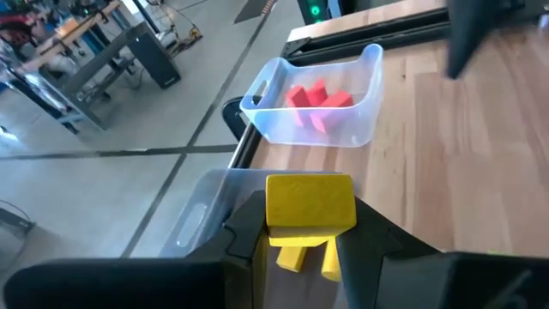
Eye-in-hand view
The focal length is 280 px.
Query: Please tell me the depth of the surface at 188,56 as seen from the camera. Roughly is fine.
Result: ~3.6 m
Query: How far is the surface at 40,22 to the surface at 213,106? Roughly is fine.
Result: ~2.5 m
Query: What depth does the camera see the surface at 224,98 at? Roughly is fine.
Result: ~2.5 m
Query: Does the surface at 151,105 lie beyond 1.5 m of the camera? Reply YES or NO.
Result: YES
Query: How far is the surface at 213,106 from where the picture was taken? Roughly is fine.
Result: ~2.5 m
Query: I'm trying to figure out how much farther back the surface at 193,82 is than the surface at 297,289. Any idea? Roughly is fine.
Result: ~2.7 m
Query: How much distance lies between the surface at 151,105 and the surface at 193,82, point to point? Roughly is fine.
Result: ~0.5 m
